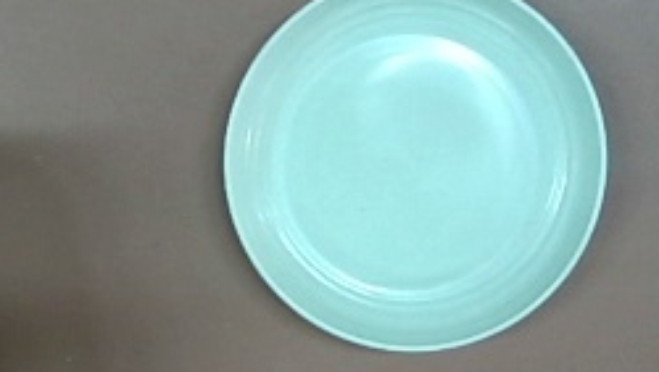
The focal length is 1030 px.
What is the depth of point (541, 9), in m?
0.547
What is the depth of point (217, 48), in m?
0.556
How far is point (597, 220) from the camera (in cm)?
55.8
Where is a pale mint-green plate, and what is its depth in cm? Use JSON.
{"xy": [415, 146], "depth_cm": 55.1}
